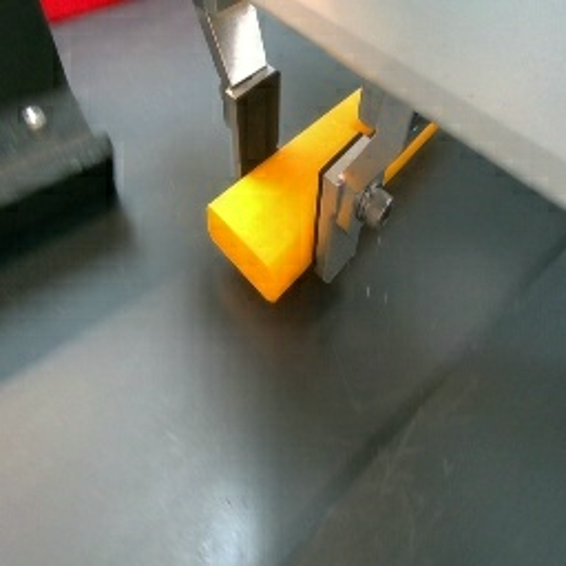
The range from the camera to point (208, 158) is 18.7 centimeters.
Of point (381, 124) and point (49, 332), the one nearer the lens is point (381, 124).
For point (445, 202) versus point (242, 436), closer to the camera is point (242, 436).
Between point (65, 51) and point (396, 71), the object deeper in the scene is point (65, 51).
